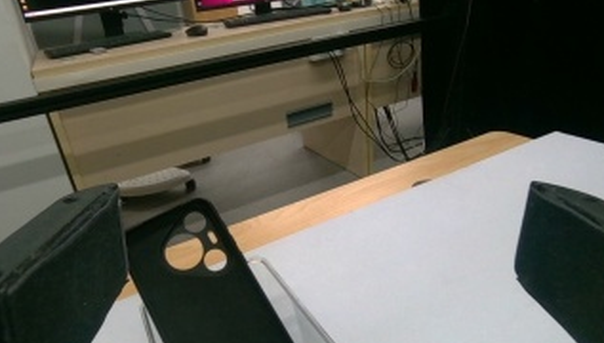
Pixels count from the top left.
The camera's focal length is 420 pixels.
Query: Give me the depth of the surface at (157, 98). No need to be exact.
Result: About 53 inches from the camera.
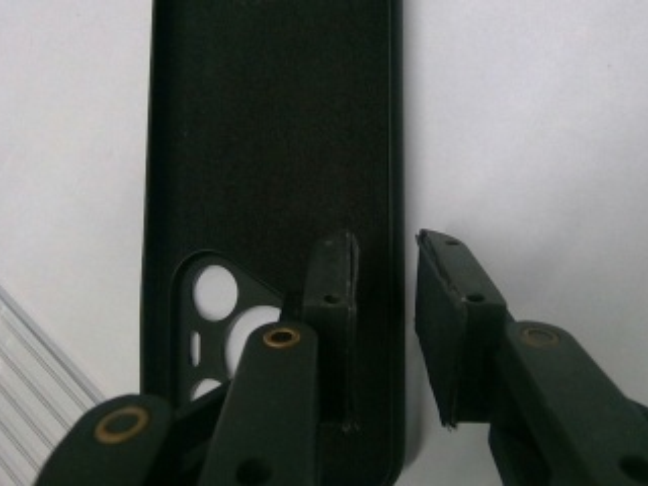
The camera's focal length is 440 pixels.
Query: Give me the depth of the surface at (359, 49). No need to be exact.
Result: About 5 inches from the camera.
